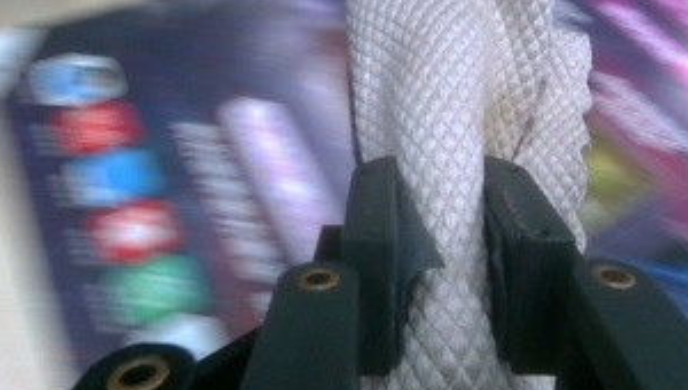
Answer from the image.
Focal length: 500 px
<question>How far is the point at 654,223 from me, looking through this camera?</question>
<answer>11.5 cm</answer>
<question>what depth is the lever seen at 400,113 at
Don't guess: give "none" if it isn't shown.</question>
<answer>none</answer>
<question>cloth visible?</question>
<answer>yes</answer>
